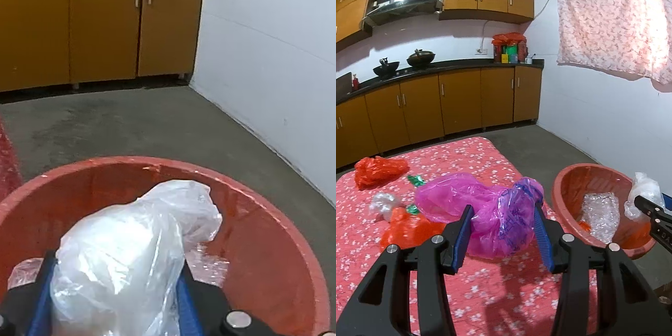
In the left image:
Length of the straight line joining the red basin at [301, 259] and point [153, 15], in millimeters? ~1634 millimeters
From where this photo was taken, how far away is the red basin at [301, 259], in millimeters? ~255 millimeters
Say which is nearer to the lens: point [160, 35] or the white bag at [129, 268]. the white bag at [129, 268]
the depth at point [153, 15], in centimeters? ~161.1 centimeters
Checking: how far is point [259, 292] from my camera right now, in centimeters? ~29.4 centimeters
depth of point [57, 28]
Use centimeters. ~143.2 centimeters
